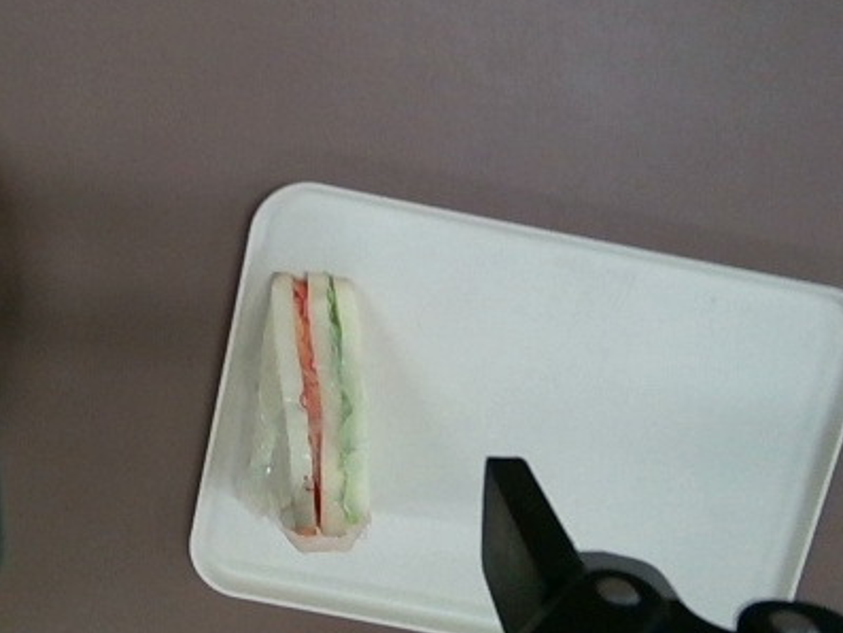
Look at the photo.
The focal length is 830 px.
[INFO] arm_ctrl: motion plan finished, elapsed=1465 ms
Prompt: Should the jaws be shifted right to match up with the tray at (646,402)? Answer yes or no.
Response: Yes.

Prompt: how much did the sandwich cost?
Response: can't tell from the photo

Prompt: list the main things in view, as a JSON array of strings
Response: ["sandwich", "white tray", "black gripper", "brownish-grey surface"]

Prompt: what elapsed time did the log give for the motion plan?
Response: The log gives an elapsed time of 1465 ms.

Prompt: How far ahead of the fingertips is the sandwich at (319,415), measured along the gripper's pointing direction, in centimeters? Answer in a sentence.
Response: Counting only the direction the gripper points, the sandwich at (319,415) is ahead of the jaw tips by 25.8 cm.

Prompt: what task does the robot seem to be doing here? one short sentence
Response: It seems to be picking up a sandwich from the tray or placing it there.

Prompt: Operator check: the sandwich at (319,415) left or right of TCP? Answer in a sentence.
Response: Compared with the jaws, the sandwich at (319,415) is off to the right.

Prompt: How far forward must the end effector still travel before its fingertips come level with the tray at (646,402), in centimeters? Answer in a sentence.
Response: The forward offset of the tray at (646,402) from the gripper's fingertips along the approach axis is 32.1 cm.

